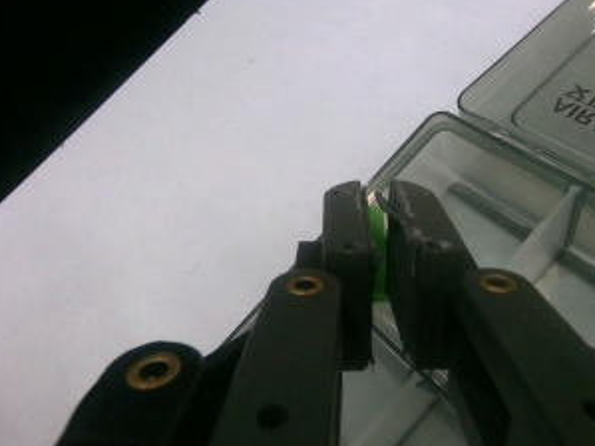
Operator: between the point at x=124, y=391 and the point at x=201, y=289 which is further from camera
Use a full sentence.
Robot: Of the point at x=124, y=391 and the point at x=201, y=289, the one farther from the camera is the point at x=201, y=289.
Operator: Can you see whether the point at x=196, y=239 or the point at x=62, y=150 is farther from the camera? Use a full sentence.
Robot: Of the point at x=196, y=239 and the point at x=62, y=150, the camera is farther from the point at x=62, y=150.
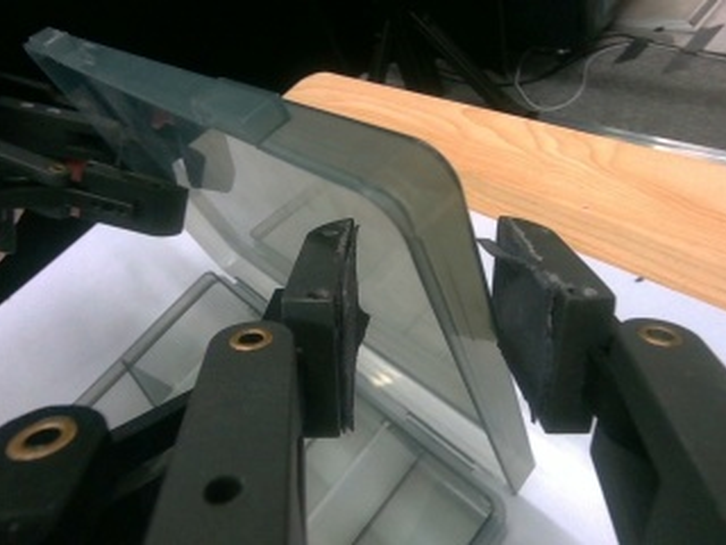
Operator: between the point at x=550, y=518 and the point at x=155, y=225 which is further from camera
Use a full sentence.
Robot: Of the point at x=550, y=518 and the point at x=155, y=225, the one farther from the camera is the point at x=155, y=225.
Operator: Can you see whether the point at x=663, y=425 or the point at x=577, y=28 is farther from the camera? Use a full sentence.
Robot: Of the point at x=663, y=425 and the point at x=577, y=28, the camera is farther from the point at x=577, y=28.
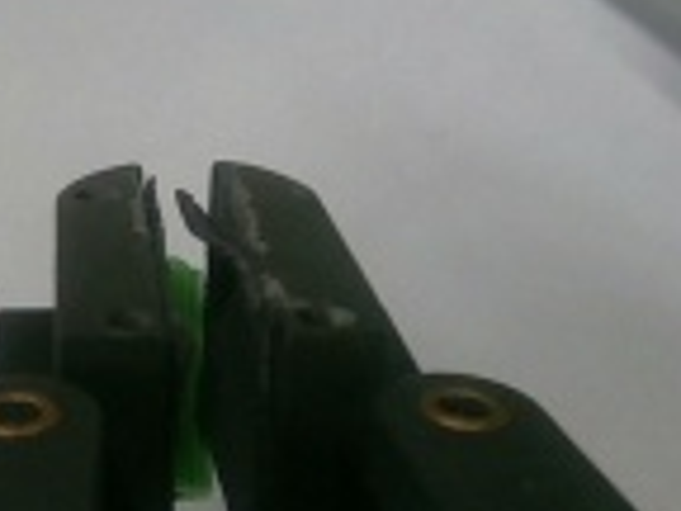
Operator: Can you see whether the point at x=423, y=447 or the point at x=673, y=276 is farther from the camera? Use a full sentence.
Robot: Of the point at x=423, y=447 and the point at x=673, y=276, the camera is farther from the point at x=673, y=276.
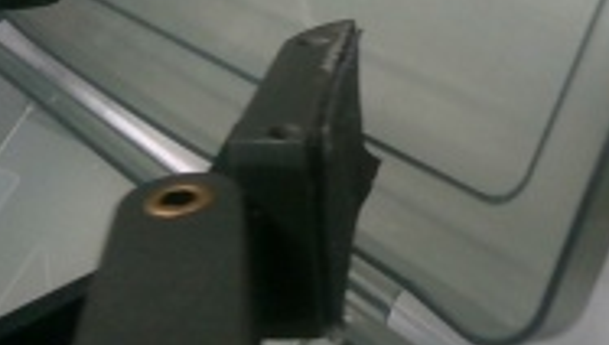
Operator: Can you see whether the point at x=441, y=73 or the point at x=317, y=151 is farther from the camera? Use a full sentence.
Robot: Of the point at x=441, y=73 and the point at x=317, y=151, the camera is farther from the point at x=441, y=73.
